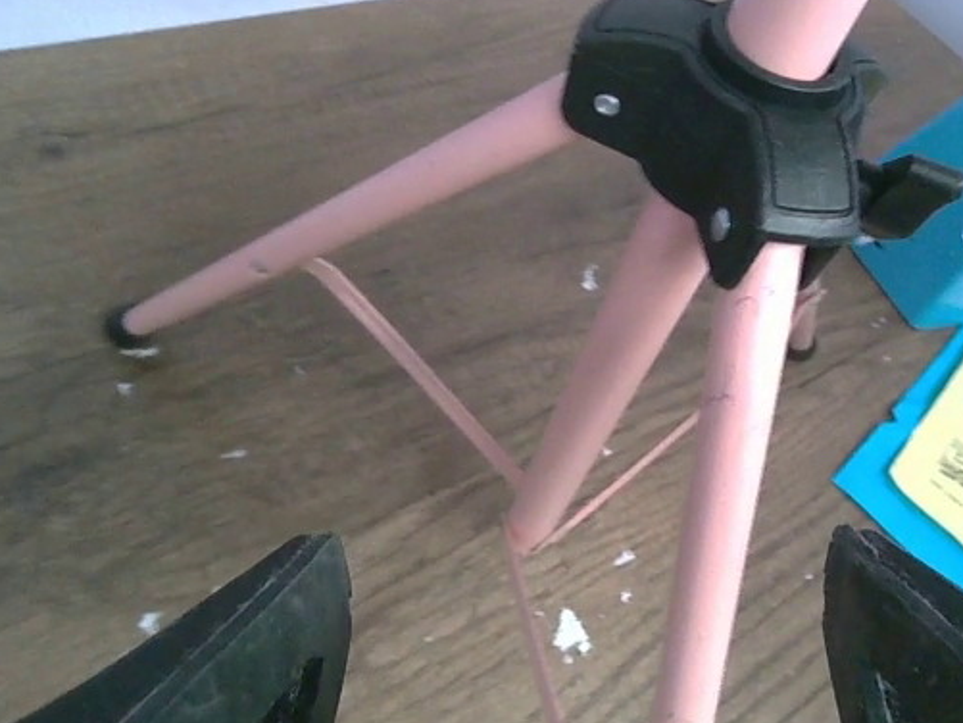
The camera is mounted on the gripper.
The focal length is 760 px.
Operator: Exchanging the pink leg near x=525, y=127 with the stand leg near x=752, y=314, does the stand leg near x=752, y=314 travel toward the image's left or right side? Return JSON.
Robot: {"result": "left"}
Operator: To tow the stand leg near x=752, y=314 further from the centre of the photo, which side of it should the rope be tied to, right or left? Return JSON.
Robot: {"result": "right"}
